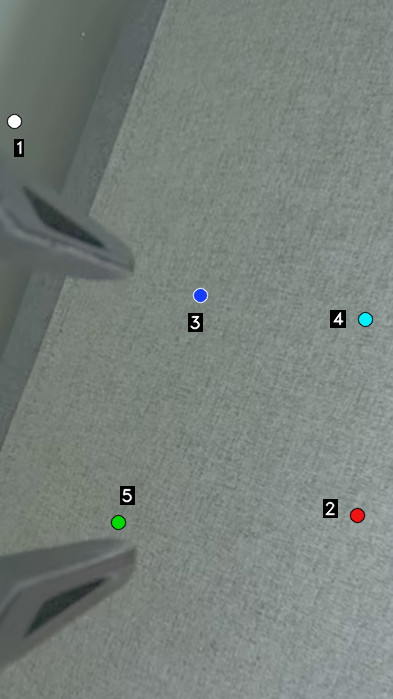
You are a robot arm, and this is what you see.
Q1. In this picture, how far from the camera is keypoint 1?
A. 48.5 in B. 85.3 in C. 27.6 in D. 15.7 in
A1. D

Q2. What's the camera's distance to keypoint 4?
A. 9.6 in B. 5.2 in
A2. A

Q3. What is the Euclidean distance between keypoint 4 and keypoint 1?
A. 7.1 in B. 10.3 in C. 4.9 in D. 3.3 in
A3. B

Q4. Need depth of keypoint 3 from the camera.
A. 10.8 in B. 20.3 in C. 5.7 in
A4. A

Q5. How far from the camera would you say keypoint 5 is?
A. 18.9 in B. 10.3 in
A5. B

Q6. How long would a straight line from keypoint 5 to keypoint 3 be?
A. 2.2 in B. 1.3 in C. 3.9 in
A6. C

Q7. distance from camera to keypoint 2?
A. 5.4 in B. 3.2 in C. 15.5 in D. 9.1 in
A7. D

